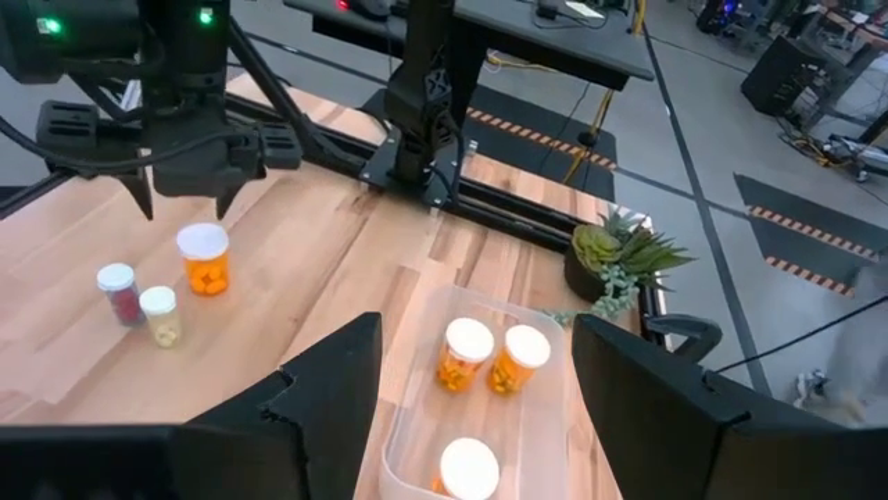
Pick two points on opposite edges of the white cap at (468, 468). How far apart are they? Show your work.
Actual size ≈ 4.5 cm
Edge pixels: (440, 468), (498, 468)
Apparent size = 498 - 440 = 58 px
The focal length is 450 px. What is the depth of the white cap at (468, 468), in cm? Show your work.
Depth = focal length × actual size / apparent size = 450 × 4.5 / 58 = 34.9 cm
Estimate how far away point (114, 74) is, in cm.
27.6
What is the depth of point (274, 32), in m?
2.995
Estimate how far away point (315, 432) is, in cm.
6.4
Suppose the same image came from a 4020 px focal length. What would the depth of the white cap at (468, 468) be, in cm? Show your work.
Depth = focal length × actual size / apparent size = 4020 × 4.5 / 58 = 311.9 cm
